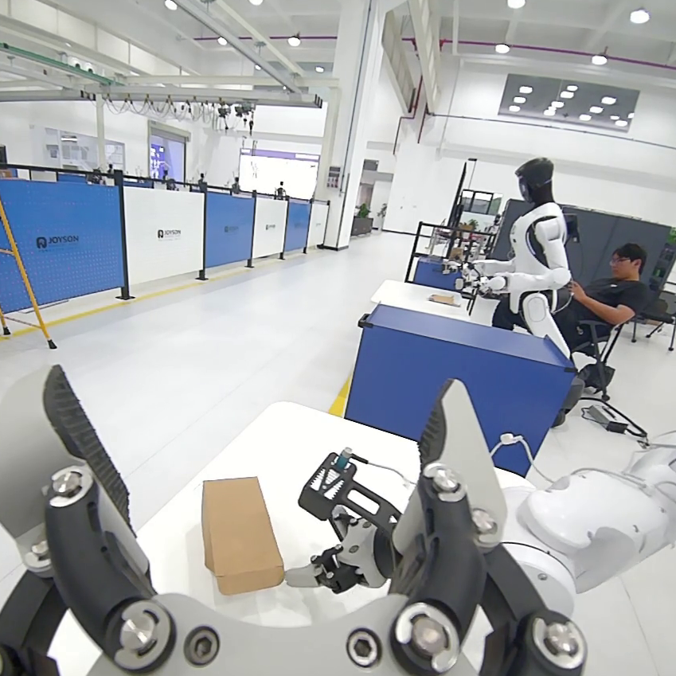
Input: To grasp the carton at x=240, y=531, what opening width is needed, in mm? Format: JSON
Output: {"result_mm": 88}
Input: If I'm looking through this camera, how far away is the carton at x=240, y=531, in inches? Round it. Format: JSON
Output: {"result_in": 19}
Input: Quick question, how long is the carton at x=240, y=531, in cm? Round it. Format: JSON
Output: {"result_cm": 16}
